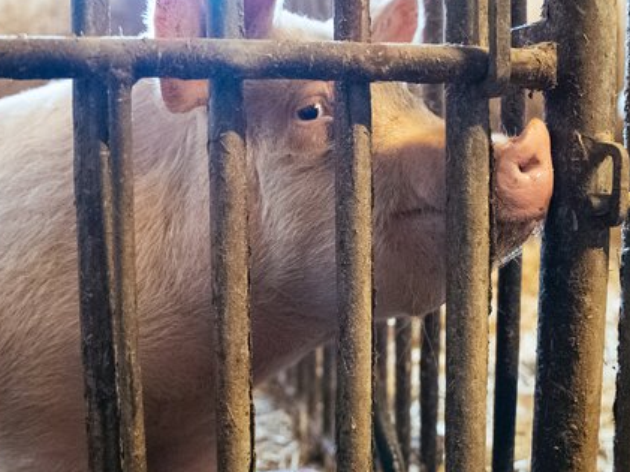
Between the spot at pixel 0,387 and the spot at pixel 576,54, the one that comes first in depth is the spot at pixel 576,54.
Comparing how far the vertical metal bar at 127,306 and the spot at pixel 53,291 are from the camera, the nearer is the vertical metal bar at 127,306.
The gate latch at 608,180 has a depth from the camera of 83 centimeters.
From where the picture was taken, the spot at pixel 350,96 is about 78 centimeters away.
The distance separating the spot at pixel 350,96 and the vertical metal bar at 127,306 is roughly 21 centimeters.
